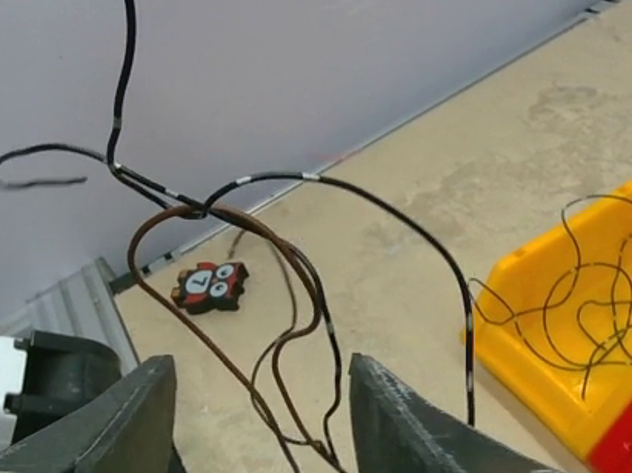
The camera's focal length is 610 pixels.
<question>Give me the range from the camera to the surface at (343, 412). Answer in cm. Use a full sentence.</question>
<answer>The surface at (343, 412) has a depth from the camera of 45.8 centimeters.</answer>
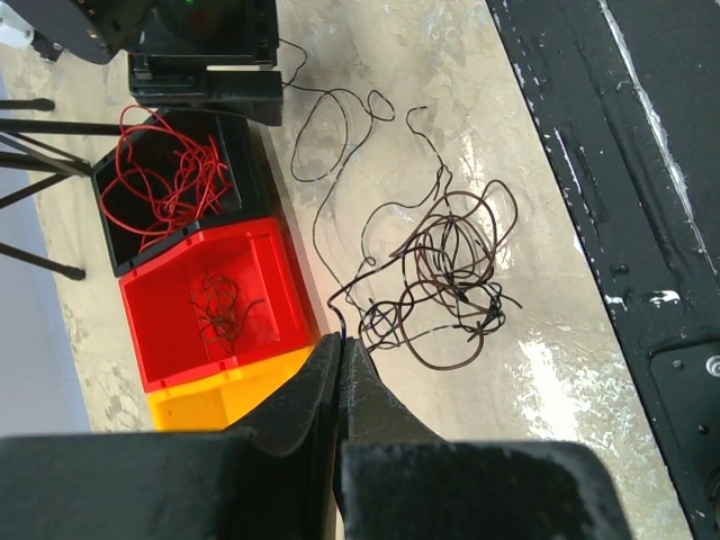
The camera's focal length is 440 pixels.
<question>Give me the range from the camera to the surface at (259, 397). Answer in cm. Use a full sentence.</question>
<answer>The surface at (259, 397) has a depth from the camera of 45.7 centimeters.</answer>
